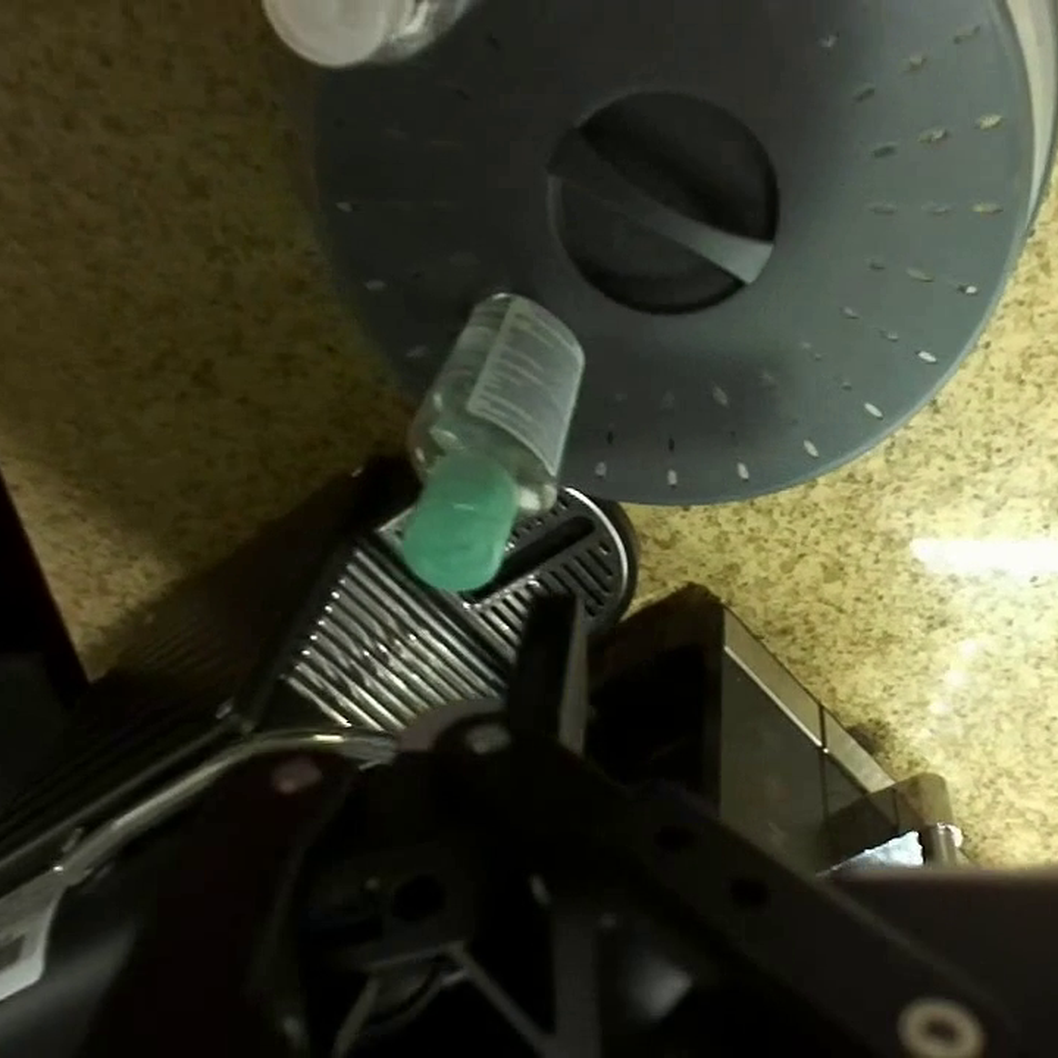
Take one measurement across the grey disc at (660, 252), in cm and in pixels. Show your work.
Actual span ≈ 20.4 cm
Edge pixels: (329, 252), (1017, 252)
Span in pixels = 1017 - 329 = 688 px
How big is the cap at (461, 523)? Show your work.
Actual span ≈ 3.4 cm
Edge pixels: (435, 587), (489, 459)
Span in pixels = sqrt((489 - 435)^2 + (587 - 459)^2) = 139 px
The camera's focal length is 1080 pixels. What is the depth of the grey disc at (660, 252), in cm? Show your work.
Distance from the camera = focal length * actual span / span in pixels = 1080 * 20.4 / 688 = 32.0 cm
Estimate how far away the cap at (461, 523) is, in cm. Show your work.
Distance from the camera = focal length * actual span / span in pixels = 1080 * 3.4 / 139 = 26.4 cm
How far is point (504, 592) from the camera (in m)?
0.430
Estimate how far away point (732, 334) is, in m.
0.335
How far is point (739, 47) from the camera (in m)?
0.288
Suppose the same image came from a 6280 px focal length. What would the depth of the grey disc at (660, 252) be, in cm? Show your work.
Distance from the camera = focal length * actual span / span in pixels = 6280 * 20.4 / 688 = 186.2 cm
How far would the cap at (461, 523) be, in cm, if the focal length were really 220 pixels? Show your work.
Distance from the camera = focal length * actual span / span in pixels = 220 * 3.4 / 139 = 5.4 cm
